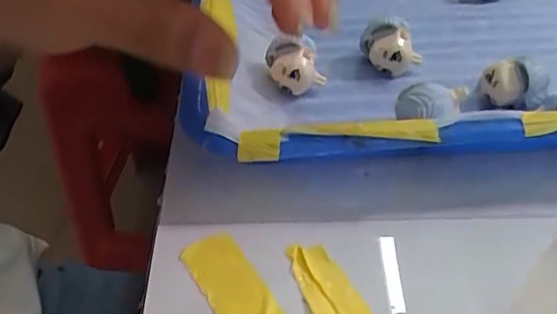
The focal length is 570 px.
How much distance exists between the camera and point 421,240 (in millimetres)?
229

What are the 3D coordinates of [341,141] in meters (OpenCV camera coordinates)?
(0.024, -0.006, 0.215)

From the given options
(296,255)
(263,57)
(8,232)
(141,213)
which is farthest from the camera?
(141,213)

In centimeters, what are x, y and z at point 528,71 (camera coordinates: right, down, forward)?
(10.5, -3.6, 23.9)

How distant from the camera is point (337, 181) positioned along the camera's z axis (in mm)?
225

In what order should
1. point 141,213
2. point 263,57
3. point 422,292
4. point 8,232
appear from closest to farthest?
point 422,292, point 263,57, point 8,232, point 141,213

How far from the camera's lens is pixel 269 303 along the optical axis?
0.197 meters

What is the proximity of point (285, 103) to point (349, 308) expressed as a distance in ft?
0.342

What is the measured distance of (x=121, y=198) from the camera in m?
0.823

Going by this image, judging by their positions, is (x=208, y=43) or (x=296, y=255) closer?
(x=208, y=43)

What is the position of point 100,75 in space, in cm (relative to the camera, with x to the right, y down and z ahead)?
(-22.2, -10.1, 72.2)

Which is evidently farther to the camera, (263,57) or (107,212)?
(107,212)

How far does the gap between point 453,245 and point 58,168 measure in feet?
2.285

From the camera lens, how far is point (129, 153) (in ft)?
2.541

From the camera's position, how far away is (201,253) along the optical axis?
213 millimetres

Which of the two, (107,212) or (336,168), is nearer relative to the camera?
(336,168)

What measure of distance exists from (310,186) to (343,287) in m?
0.042

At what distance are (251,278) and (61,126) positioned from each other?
0.646 metres

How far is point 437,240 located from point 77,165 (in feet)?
2.208

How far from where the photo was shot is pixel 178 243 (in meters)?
0.218

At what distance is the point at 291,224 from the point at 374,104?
75 millimetres

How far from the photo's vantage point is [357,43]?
0.289 m

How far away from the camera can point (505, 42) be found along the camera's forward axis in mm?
305
